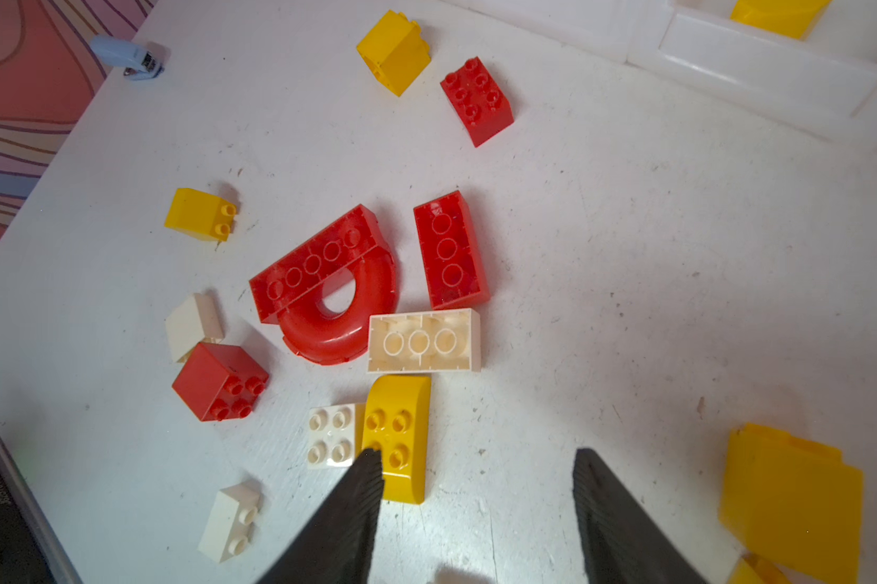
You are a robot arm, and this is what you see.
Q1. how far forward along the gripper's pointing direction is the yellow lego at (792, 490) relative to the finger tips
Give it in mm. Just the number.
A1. 24

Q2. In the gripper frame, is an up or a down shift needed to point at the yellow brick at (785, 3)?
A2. up

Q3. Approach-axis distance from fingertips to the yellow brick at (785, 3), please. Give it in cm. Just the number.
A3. 15.8

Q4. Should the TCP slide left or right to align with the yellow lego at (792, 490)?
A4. right

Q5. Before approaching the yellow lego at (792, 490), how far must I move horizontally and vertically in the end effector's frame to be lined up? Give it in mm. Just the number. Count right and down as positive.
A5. 122, 44

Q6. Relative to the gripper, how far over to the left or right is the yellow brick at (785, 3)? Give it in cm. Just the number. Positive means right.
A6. 15.8

